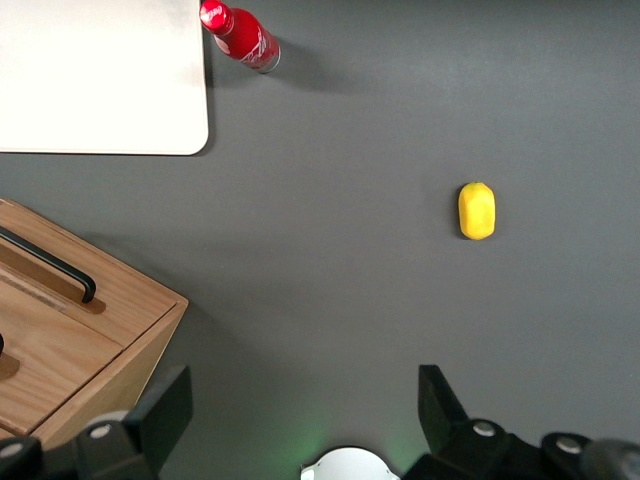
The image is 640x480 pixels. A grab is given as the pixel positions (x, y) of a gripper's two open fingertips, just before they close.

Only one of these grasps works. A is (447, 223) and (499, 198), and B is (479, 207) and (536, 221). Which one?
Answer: A

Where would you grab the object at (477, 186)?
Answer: [[444, 223], [502, 194]]

